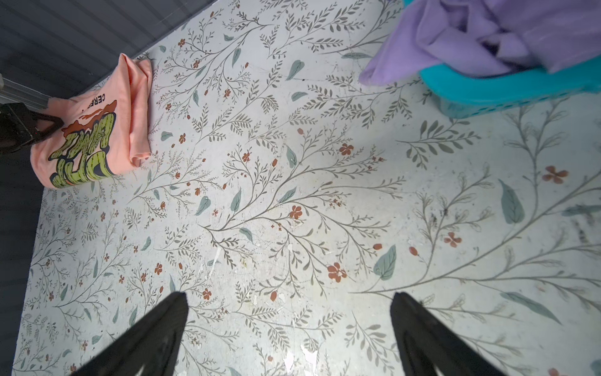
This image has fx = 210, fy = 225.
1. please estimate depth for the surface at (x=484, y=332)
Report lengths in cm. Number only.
16.9
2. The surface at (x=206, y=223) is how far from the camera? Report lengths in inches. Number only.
12.0
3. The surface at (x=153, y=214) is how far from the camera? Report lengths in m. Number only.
0.357
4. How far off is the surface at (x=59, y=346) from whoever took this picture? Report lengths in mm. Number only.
398
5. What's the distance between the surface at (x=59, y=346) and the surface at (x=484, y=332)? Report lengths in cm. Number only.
66.0
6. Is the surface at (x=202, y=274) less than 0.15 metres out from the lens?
no
